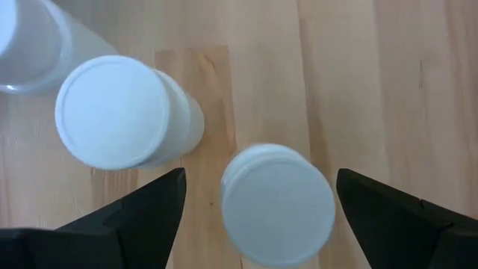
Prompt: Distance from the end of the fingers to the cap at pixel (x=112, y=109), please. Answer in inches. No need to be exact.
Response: 3 inches

